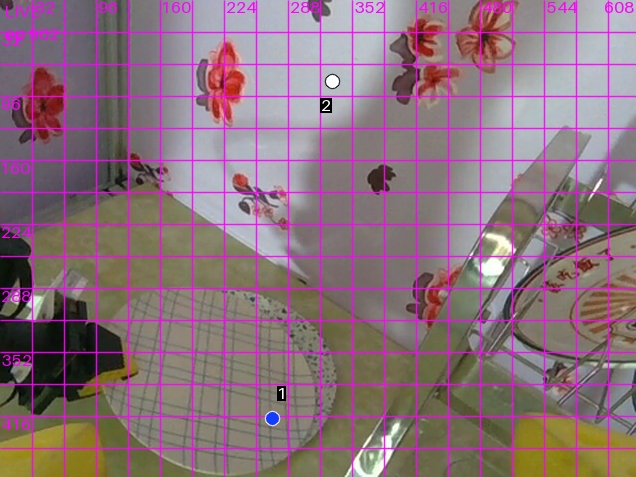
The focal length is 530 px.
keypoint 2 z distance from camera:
0.63m
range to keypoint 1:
0.59m
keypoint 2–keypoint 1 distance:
0.40m
